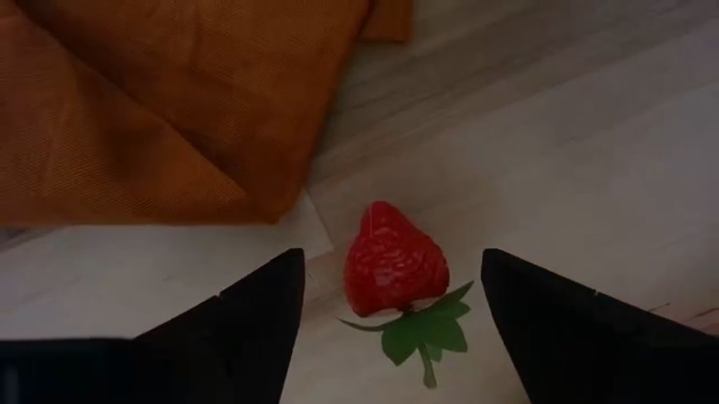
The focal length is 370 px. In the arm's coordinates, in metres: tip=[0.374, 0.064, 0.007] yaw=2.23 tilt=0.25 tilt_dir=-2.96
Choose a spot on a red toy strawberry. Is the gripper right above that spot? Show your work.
Red toy strawberry: pixel (396, 267)
Spot straight below the gripper: (395, 268)
Gap right in the image ≈ -0.002 m
Gap up in the image ≈ 0.003 m
Image right, in the arm's axes = (cos(yaw), sin(yaw)) = (cos(2.23), sin(2.23)) = (-0.612, 0.790)
Image up, in the arm's axes = (-sin(yaw), cos(yaw)) = (-0.790, -0.612)
Move = gap right * image right + gap up * image up = -0.002 * (-0.612, 0.790) + 0.003 * (-0.790, -0.612) = (-0.001, -0.003) m
Goal = tip + move = (0.374, 0.064) + (-0.001, -0.003) = (0.373, 0.061) m
Length of the move = sqrt((-0.001)^2 + (-0.003)^2) = 0.003 m
Lined up (within 0.02 m)? 0.003 < 0.02, so yes
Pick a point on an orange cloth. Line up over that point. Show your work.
Orange cloth: pixel (169, 93)
Spot straight below the gripper: (395, 268)
Gap right in the image ≈ -0.064 m
Gap up in the image ≈ 0.051 m
Image right, in the arm's axes = (cos(yaw), sin(yaw)) = (cos(2.23), sin(2.23)) = (-0.612, 0.790)
Image up, in the arm's axes = (-sin(yaw), cos(yaw)) = (-0.790, -0.612)
Move = gap right * image right + gap up * image up = -0.064 * (-0.612, 0.790) + 0.051 * (-0.790, -0.612) = (-0.001, -0.082) m
Goal = tip + move = (0.374, 0.064) + (-0.001, -0.082) = (0.373, -0.018) m
Length of the move = sqrt((-0.001)^2 + (-0.082)^2) = 0.082 m
Lined up to begin with (within 0.02 m)? 0.082 >= 0.02, so no
